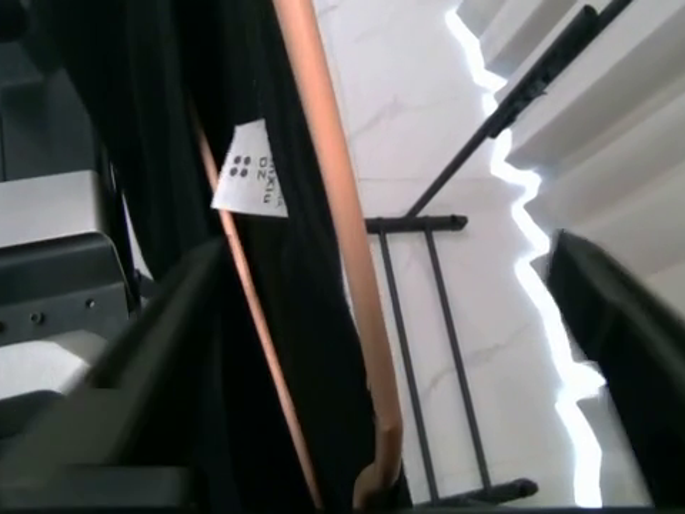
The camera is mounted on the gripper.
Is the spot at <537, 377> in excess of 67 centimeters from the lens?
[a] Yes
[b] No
a
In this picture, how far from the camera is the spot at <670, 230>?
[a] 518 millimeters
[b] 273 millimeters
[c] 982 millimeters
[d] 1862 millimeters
c
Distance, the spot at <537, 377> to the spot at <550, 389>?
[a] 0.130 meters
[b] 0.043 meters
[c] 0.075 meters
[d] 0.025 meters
b
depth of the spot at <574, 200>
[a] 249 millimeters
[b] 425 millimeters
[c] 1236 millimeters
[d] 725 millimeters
c
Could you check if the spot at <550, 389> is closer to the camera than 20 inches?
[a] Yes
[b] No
b
